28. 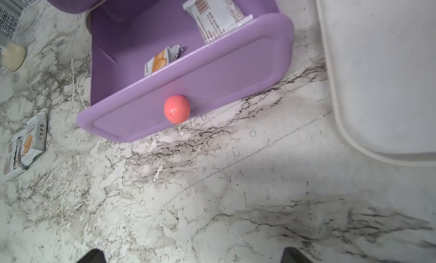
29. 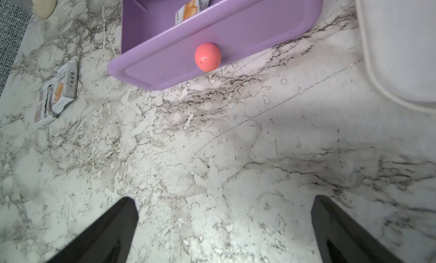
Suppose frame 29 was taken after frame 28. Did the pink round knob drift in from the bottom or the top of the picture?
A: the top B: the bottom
B: the bottom

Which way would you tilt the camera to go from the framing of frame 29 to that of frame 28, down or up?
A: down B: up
B: up

